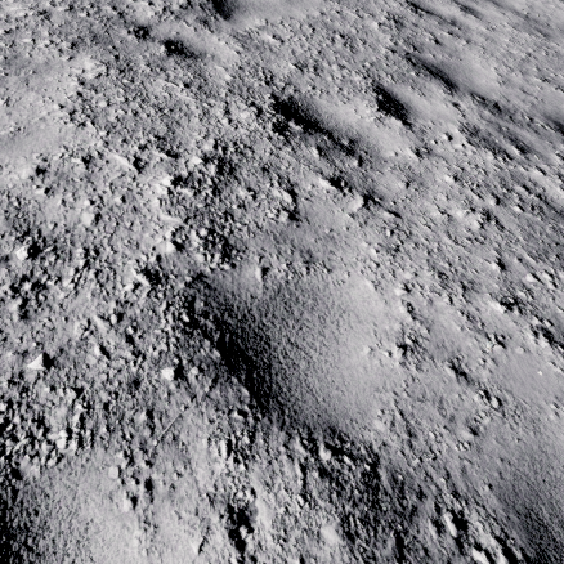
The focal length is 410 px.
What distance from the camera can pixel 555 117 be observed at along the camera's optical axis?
4.32 metres

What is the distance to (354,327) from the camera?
6.81ft

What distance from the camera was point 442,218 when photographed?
111 inches

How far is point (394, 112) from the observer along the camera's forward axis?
3696mm

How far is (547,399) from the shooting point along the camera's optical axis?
6.61 ft

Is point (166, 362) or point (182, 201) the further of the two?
point (182, 201)

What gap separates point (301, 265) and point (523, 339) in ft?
4.15

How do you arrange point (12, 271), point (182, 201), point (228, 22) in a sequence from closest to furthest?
point (12, 271)
point (182, 201)
point (228, 22)

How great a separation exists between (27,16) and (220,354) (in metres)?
3.66

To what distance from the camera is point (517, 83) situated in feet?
15.6

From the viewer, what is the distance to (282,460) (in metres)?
1.60

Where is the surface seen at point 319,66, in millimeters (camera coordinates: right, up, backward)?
(372, 2116, -3999)

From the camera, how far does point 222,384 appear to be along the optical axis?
1.76 meters

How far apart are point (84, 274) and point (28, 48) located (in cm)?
240

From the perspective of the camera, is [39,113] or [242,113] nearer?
[39,113]

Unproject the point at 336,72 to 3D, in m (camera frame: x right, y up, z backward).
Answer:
(0.53, 2.04, -3.98)

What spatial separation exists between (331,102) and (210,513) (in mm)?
3280

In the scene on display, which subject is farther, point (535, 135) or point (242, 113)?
point (535, 135)

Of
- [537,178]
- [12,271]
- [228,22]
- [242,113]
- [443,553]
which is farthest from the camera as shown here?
[228,22]

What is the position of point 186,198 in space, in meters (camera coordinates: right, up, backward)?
(-0.57, 0.50, -2.45)

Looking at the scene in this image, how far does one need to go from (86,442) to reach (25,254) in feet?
3.28

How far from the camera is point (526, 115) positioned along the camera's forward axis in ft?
13.8

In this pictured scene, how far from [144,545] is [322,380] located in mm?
903
